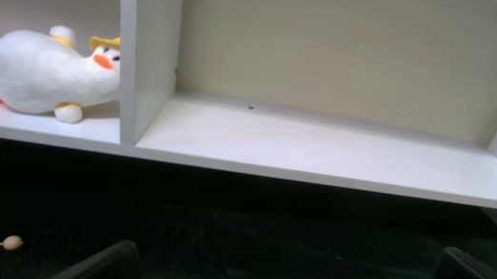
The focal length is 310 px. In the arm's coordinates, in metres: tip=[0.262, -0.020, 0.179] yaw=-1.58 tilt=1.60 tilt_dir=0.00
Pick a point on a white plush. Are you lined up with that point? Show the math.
White plush: at (52, 76)
Going straight down, the gripper lands: below the image
Error right in the image ~ -0.225 m
Error up in the image ~ 0.212 m
Image right, in the arm's axes = (cos(yaw), sin(yaw)) = (cos(-1.58), sin(-1.58)) = (-0.009, -1.000)
Image up, in the arm's axes = (-sin(yaw), cos(yaw)) = (1.000, -0.009)
Move = error right * image right + error up * image up = -0.225 * (-0.009, -1.000) + 0.212 * (1.000, -0.009) = (0.214, 0.223) m
Goal = tip + move = (0.262, -0.020) + (0.214, 0.223) = (0.476, 0.203) m
Distance to move = sqrt(0.214**2 + 0.223**2) = 0.309 m
Lined up (within 0.02 m)? 0.309 >= 0.02, so no
